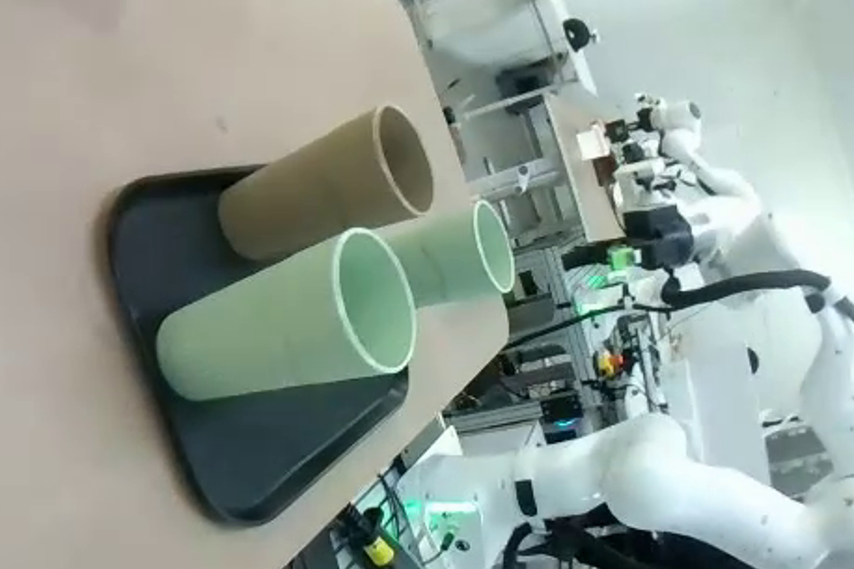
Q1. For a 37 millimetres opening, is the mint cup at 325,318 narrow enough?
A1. Nope.

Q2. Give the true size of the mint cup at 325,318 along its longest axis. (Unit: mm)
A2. Roughly 169 millimetres.

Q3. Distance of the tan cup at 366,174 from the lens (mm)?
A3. Its depth is about 440 millimetres.

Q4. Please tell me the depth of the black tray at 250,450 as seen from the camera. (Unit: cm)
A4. 50.0 centimetres.

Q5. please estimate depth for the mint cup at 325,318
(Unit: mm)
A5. It's about 359 millimetres away.

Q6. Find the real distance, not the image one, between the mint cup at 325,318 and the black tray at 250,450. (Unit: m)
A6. My estimate is 0.182 metres.

